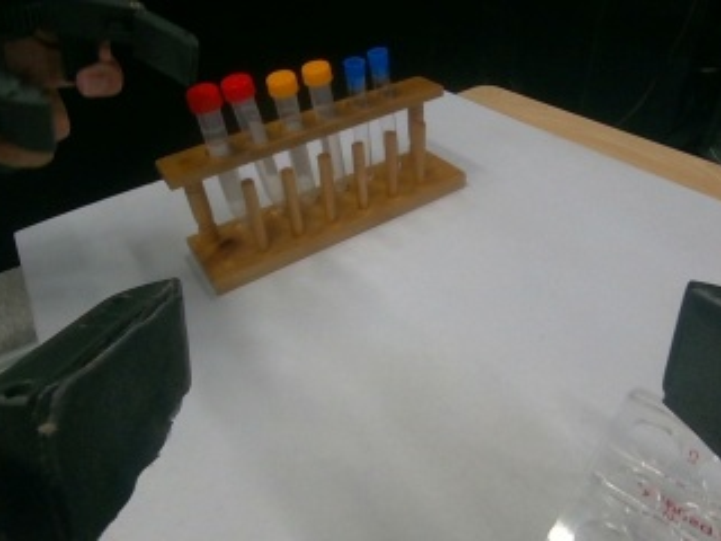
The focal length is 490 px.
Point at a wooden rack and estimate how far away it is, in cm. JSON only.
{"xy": [251, 244], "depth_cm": 38.2}
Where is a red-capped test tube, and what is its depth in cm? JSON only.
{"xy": [206, 102], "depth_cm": 31.5}
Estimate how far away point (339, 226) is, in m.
0.393
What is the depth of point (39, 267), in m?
0.405
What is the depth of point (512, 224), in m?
0.403
